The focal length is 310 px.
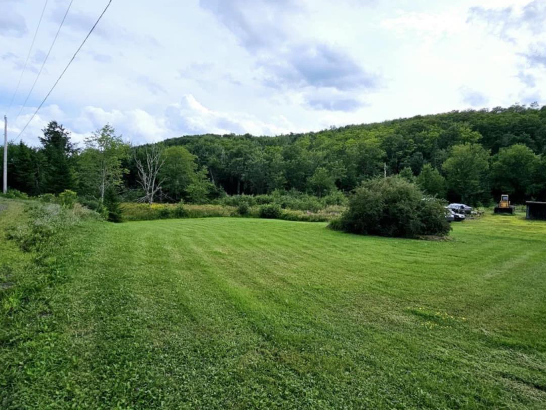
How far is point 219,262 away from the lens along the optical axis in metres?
8.30

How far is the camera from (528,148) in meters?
54.8

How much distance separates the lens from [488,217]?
31313mm

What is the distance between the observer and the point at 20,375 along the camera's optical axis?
2.99 m

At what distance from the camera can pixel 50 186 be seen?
129 feet

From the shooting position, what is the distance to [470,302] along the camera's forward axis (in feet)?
19.1

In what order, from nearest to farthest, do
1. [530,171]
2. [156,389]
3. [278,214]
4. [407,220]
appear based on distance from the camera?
1. [156,389]
2. [407,220]
3. [278,214]
4. [530,171]

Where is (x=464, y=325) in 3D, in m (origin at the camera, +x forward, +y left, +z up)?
(4.79, -3.02, -1.89)

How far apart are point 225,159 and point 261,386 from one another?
196 feet

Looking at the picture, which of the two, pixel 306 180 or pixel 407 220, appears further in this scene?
pixel 306 180

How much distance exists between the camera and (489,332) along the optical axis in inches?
180

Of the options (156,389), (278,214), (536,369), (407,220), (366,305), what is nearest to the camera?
(156,389)

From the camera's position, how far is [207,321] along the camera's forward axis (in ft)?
15.0

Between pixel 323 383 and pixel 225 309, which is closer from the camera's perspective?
pixel 323 383

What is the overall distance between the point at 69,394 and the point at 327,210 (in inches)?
1131

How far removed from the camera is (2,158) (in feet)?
131

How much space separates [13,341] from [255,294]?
11.4 feet

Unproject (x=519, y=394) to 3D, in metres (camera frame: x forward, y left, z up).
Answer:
(3.13, -2.53, -1.94)

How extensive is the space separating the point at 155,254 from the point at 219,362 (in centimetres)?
558

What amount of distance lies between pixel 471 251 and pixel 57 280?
12964 mm

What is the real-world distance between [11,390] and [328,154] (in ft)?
204

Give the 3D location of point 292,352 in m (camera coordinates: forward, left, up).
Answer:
(3.80, -0.25, -1.79)
